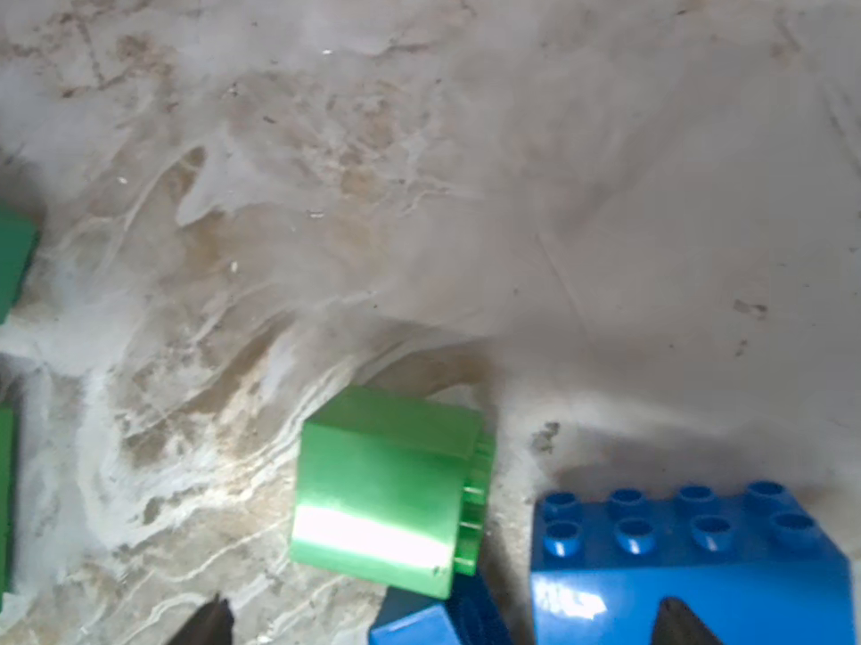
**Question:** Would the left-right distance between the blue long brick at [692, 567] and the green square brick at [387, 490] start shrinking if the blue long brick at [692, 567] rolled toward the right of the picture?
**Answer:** no

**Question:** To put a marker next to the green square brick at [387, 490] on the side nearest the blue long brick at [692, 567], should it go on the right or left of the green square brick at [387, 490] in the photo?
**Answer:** right

